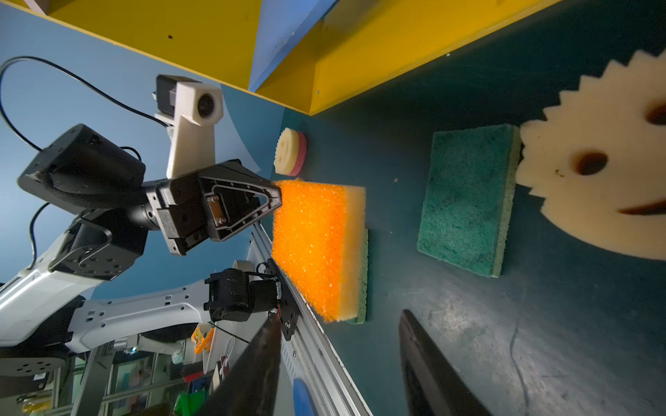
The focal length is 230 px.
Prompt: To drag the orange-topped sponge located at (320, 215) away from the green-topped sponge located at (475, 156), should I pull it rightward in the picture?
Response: no

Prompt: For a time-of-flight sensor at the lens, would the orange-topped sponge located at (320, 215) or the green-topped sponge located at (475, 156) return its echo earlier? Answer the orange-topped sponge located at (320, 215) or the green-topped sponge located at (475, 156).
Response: the orange-topped sponge

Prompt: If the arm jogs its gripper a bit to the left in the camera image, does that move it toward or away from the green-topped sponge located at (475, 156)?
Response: away from

